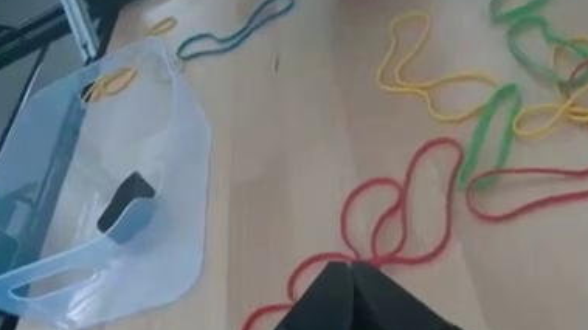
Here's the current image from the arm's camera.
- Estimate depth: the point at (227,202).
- 36.1 cm
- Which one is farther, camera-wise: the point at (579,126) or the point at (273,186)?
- The point at (273,186)
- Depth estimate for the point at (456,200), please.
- 28.0 cm
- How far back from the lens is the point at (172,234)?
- 36.0 cm
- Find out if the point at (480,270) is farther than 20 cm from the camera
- Yep
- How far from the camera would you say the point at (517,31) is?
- 35.0 cm
